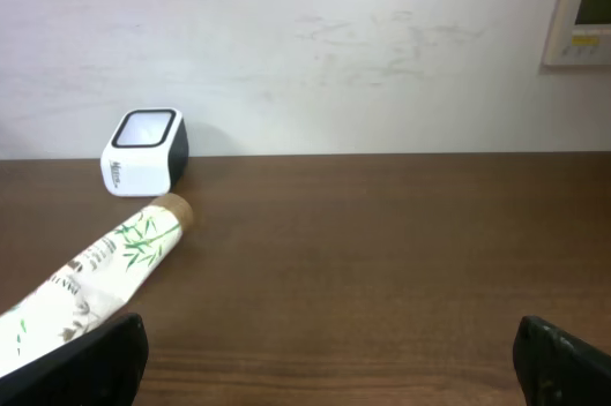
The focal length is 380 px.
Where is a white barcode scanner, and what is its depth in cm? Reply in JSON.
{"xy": [144, 152], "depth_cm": 49.2}
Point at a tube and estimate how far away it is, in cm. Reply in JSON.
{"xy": [94, 284], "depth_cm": 30.0}
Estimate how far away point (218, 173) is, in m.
0.575
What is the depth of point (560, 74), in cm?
57.2
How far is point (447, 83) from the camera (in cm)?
57.9
